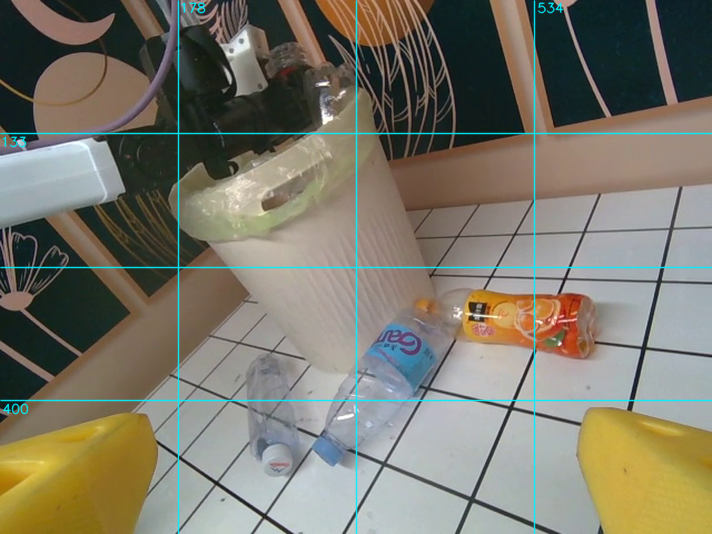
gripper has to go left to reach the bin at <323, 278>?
yes
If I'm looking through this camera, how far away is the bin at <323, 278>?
around 19.4 in
